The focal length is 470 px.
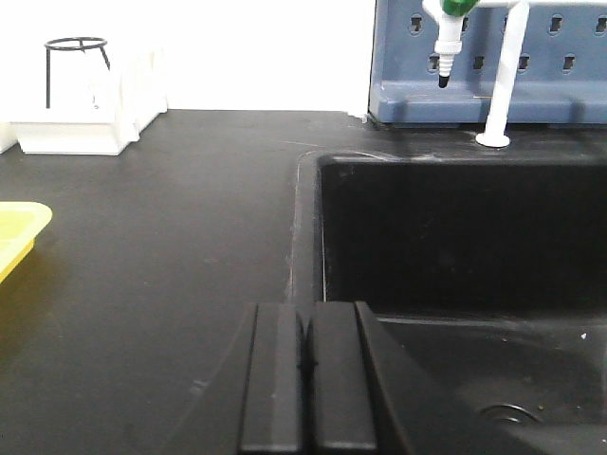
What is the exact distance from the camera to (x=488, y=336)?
26.75 inches

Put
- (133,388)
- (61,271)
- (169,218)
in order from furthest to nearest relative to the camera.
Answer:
(169,218), (61,271), (133,388)

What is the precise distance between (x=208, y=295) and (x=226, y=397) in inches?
11.61

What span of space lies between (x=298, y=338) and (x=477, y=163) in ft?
1.85

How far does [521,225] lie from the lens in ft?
2.08

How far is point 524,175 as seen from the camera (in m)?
0.60

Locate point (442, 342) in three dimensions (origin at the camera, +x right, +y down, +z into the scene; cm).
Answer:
(19.9, 18.8, 67.2)

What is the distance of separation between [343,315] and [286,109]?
71.9 centimetres

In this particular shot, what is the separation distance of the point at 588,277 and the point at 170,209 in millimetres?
571

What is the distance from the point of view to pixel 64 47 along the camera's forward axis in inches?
24.32

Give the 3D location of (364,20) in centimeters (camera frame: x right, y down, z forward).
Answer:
(9.4, -29.0, 71.8)

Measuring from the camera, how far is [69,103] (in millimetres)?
662

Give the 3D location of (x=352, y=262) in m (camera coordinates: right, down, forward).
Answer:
(0.071, 0.073, 0.671)

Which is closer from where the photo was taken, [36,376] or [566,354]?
[36,376]

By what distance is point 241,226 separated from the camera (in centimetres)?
46.0

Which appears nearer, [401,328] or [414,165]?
[414,165]

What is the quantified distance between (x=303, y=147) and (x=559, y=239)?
371 mm

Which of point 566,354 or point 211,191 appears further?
point 566,354

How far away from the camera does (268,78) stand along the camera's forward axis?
0.78 metres

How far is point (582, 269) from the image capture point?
66.0cm

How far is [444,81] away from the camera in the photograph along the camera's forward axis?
1.622 ft

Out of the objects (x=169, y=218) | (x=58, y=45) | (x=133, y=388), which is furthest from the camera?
(x=58, y=45)

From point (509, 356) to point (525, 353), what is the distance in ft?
0.08
